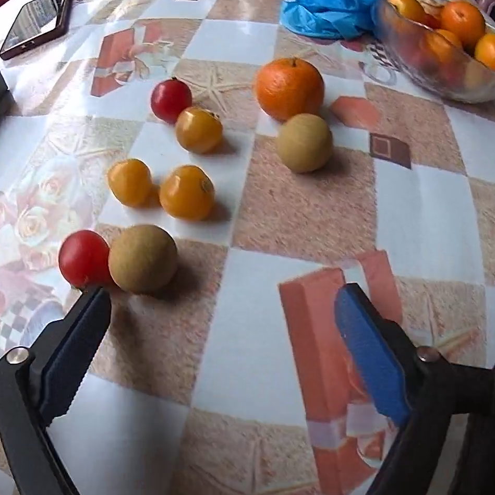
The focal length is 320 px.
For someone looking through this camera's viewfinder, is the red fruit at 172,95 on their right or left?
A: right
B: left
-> B
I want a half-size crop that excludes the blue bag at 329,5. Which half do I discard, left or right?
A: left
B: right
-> B
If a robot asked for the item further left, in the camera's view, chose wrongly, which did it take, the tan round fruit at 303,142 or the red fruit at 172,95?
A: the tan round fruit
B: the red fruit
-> A
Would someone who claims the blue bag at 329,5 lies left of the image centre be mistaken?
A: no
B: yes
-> B
